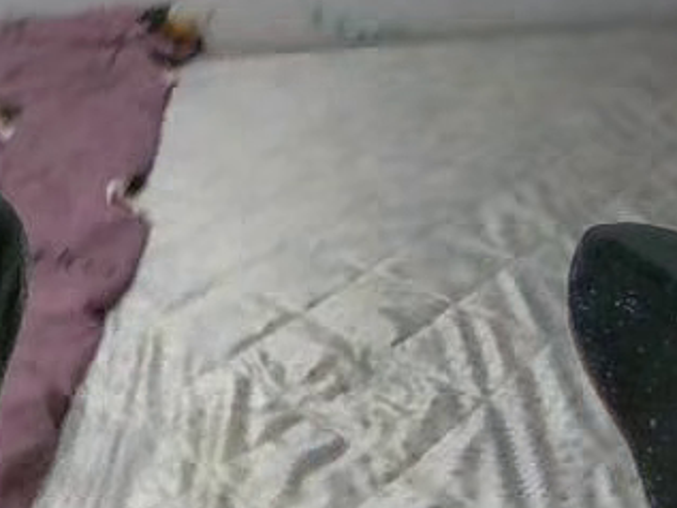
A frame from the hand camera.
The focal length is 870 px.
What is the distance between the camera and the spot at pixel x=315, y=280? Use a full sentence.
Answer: The z-distance from the camera to the spot at pixel x=315, y=280 is 841 mm.
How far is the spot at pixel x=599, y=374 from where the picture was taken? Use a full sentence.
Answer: The distance from the camera to the spot at pixel x=599, y=374 is 100 mm.
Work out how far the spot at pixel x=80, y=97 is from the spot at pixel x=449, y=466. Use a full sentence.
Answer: The actual distance between the spot at pixel x=80, y=97 and the spot at pixel x=449, y=466 is close to 855 mm.
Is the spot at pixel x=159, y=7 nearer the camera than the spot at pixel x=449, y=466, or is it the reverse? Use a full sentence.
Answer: Looking at the spot at pixel x=159, y=7 and the spot at pixel x=449, y=466, what sits nearer the lens is the spot at pixel x=449, y=466.
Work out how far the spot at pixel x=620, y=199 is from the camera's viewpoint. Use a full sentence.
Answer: The range from the camera to the spot at pixel x=620, y=199 is 955 mm.
